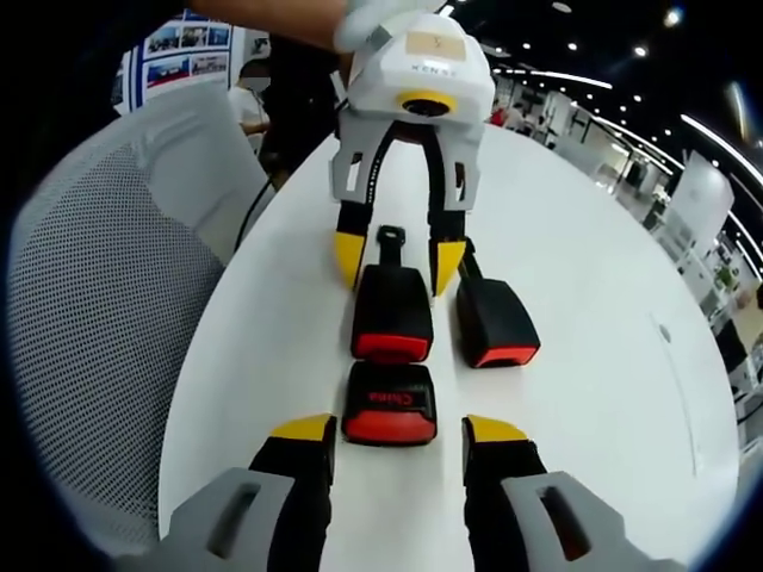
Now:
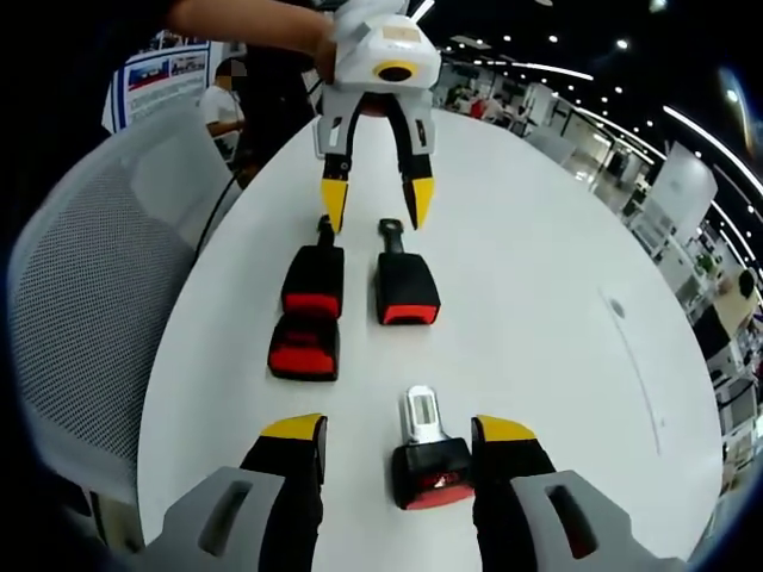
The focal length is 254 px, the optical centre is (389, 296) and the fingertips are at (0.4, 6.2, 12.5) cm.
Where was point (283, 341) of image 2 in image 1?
[363, 403]
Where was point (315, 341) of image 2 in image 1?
[406, 401]
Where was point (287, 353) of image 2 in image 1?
[370, 418]
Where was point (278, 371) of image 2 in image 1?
[358, 439]
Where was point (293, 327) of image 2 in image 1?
[375, 385]
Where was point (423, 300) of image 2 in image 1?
[523, 341]
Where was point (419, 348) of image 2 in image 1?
[513, 392]
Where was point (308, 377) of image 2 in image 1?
[396, 443]
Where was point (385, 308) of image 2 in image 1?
[483, 351]
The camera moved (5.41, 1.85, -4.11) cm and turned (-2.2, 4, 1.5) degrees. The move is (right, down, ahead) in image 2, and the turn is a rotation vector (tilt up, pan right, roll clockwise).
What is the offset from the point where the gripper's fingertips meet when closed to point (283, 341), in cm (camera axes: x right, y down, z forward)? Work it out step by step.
Same point in image 1: (363, 403)
Lens distortion: too large to triangulate
Estimated depth ≈ 16.1 cm
Right of the camera ≈ -7.3 cm
Down from the camera ≈ 3.1 cm
From the fingertips = (right, down, depth) - fingertips = (-7.3, 3.1, 16.1) - (0.4, 6.2, 12.5) = (-7.7, -3.1, 3.6) cm
Between the fingers? no
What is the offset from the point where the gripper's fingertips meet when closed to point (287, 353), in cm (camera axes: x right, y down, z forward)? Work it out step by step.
Same point in image 1: (370, 418)
Lens distortion: too large to triangulate
Estimated depth ≈ 15.9 cm
Right of the camera ≈ -6.9 cm
Down from the camera ≈ 3.8 cm
From the fingertips = (right, down, depth) - fingertips = (-6.9, 3.8, 15.9) - (0.4, 6.2, 12.5) = (-7.3, -2.4, 3.4) cm
Between the fingers? no
